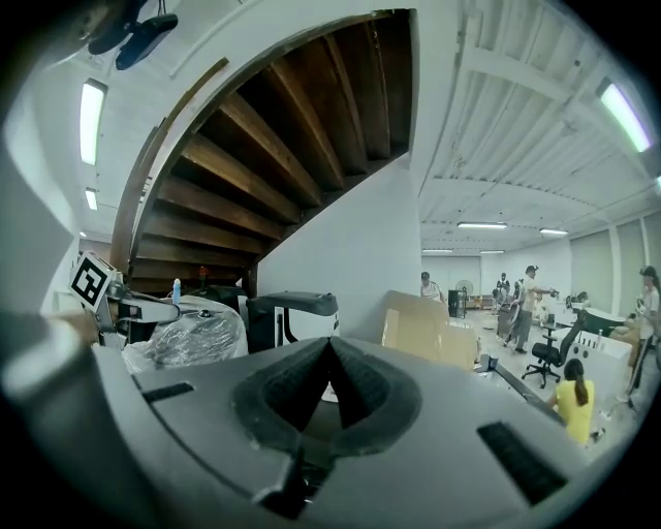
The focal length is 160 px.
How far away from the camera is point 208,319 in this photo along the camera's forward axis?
1.473ft

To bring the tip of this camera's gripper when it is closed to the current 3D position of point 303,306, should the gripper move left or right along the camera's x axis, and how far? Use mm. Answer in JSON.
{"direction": "left", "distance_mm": 172}

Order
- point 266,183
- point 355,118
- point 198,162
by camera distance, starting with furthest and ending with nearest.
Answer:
point 266,183 > point 355,118 > point 198,162

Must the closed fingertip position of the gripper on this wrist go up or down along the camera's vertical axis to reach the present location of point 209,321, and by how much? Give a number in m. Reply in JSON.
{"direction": "down", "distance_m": 0.158}

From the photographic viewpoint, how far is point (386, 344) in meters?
0.680

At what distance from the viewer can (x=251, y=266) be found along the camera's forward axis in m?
1.674

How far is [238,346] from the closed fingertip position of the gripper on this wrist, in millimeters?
660

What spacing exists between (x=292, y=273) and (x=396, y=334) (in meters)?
1.147

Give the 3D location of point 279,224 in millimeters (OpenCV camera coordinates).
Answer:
(-514, -381, 1510)

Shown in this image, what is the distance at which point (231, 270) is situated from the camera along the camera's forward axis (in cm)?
165.0

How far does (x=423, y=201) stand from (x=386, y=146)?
1.700 m

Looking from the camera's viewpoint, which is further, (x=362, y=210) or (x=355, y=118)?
(x=362, y=210)

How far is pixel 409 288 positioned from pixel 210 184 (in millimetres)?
1708

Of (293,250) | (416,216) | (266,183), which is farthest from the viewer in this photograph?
(293,250)

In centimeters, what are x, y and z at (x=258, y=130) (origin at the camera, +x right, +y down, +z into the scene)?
(-36.6, -67.5, 61.4)

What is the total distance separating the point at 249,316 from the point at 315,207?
1125 millimetres

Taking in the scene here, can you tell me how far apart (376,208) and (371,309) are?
3.071 ft

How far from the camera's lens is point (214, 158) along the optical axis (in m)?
0.610

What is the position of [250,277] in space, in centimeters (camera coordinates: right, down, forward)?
(-94.1, 17.7, 171.6)

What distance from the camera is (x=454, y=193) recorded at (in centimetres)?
185.3

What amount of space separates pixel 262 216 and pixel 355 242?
87.1 cm

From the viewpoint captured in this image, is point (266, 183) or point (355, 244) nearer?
point (266, 183)

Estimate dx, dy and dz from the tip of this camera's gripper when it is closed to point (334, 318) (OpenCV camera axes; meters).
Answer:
(0.035, 0.359, 0.992)

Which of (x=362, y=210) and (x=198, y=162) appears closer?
(x=198, y=162)

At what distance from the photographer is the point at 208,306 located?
0.598 m

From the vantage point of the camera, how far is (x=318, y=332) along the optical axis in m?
0.970

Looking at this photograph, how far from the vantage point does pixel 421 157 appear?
114.2 centimetres
